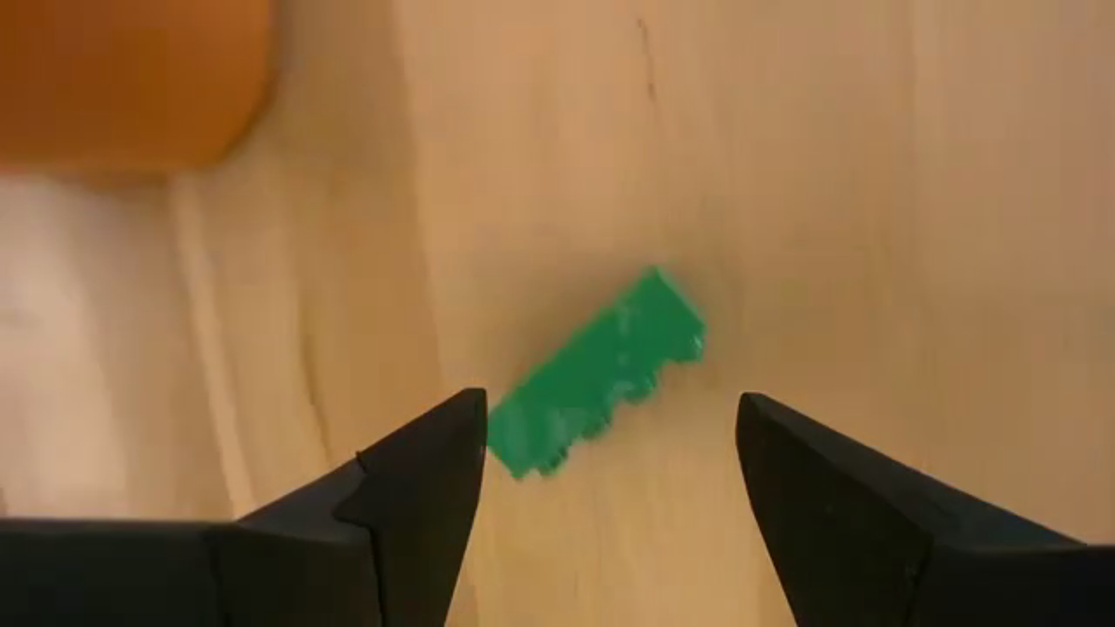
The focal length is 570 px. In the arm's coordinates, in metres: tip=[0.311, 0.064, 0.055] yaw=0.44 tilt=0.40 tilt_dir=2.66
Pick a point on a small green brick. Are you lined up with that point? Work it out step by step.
Small green brick: at (594, 370)
Spot straight below the gripper: (644, 381)
Offset right in the picture ≈ -0.014 m
Offset up in the picture ≈ 0.003 m
Picture right, in the arm's axes = (cos(yaw), sin(yaw)) = (cos(0.44), sin(0.44)) = (0.905, 0.426)
Picture up, in the arm's axes = (-sin(yaw), cos(yaw)) = (-0.426, 0.905)
Move = offset right × picture right + offset up × picture up = -0.014 × (0.905, 0.426) + 0.003 × (-0.426, 0.905) = (-0.014, -0.003) m
Target = tip + move = (0.311, 0.064) + (-0.014, -0.003) = (0.297, 0.061) m
Distance to move = √((-0.014)² + (-0.003)²) = 0.014 m
Lined up (within 0.02 m)? 0.014 < 0.02, so yes
